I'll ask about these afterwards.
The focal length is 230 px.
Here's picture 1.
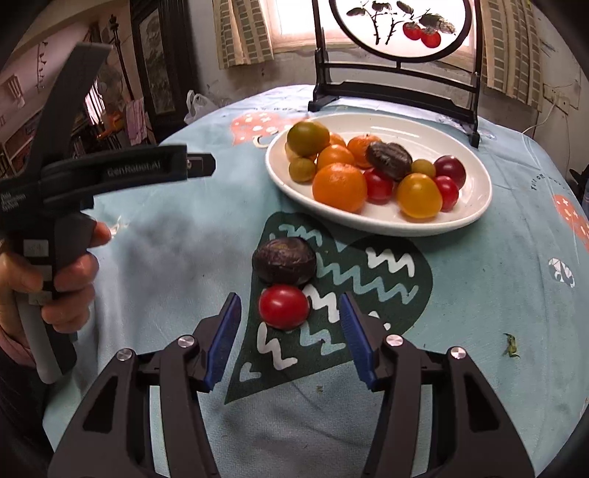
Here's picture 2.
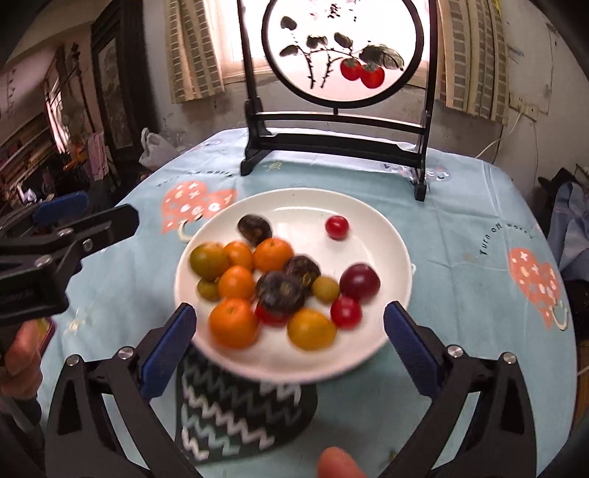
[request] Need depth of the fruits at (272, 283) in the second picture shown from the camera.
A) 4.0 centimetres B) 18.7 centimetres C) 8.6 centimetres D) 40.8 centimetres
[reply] B) 18.7 centimetres
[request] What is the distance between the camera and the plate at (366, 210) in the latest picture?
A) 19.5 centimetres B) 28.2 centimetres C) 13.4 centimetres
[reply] B) 28.2 centimetres
